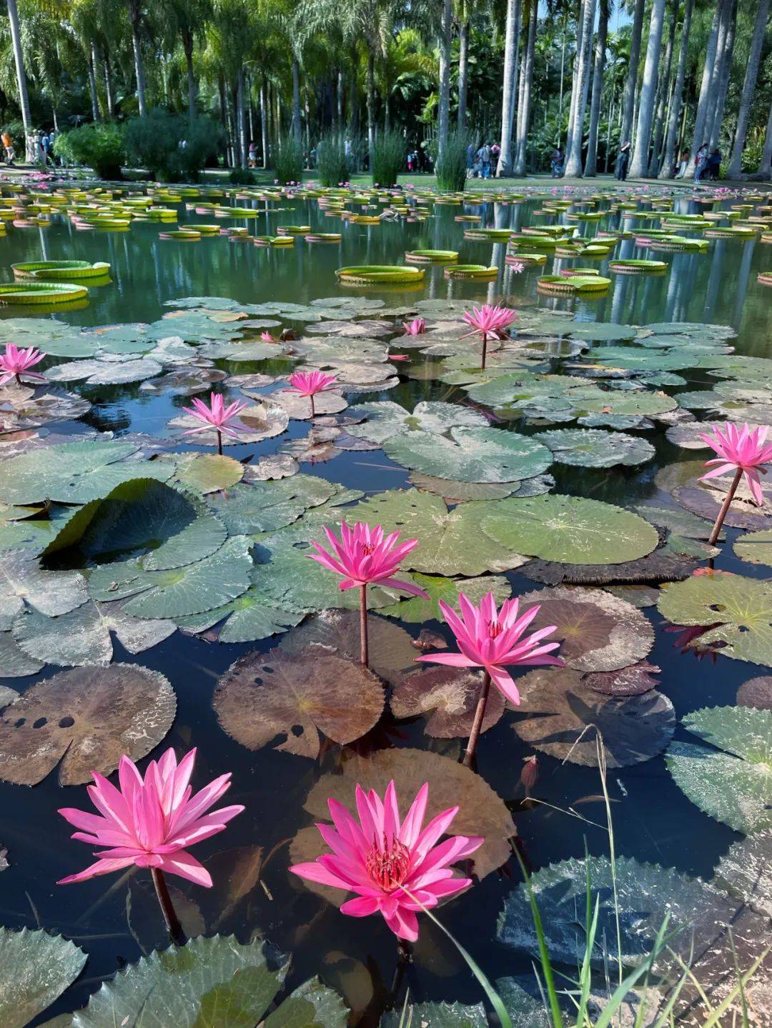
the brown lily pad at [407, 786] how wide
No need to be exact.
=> It's about 23 centimeters across.
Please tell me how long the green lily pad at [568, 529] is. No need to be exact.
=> Roughly 35 centimeters at its longest.
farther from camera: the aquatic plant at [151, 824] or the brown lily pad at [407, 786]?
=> The brown lily pad is further.
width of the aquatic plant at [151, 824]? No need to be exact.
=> Roughly 18 centimeters.
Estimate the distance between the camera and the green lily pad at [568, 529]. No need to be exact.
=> Looks like 145 centimeters.
